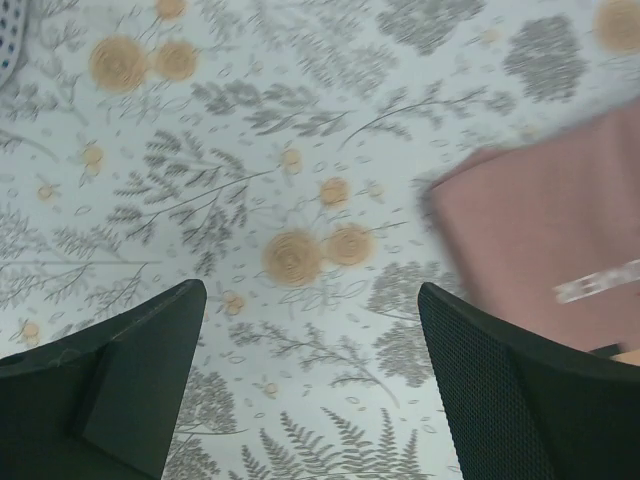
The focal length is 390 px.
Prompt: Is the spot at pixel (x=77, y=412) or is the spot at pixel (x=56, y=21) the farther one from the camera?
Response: spot at pixel (x=56, y=21)

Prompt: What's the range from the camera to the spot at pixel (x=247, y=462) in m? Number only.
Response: 0.279

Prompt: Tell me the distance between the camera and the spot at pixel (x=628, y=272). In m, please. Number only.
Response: 0.262

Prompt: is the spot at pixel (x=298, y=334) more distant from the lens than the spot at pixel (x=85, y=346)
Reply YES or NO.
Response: YES

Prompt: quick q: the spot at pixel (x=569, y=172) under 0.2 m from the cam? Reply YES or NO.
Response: NO

